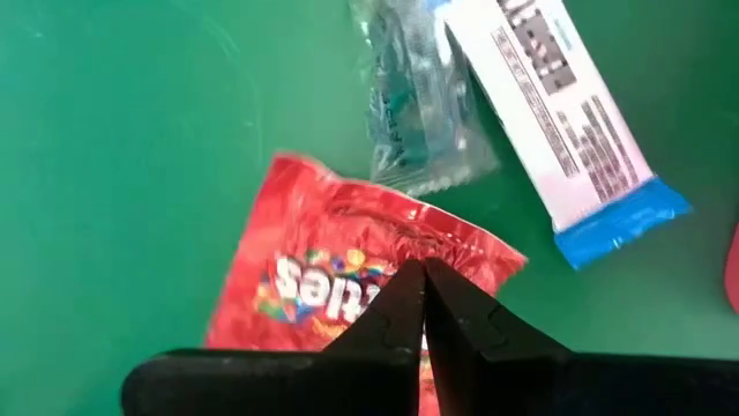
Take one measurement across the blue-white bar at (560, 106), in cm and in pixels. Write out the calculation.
True span ≈ 2.9 cm
Edge pixels: (509, 138), (603, 81)
Span in pixels = √((603 − 509)² + (138 − 81)²) = 110 px
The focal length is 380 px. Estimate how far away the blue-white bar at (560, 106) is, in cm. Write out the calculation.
Depth = focal length × true span / span in pixels = 380 × 2.9 / 110 = 10.0 cm
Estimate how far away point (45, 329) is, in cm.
13.8
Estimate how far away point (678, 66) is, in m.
0.110
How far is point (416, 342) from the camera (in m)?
0.062
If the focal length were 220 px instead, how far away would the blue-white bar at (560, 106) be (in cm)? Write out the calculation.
Depth = focal length × true span / span in pixels = 220 × 2.9 / 110 = 5.8 cm
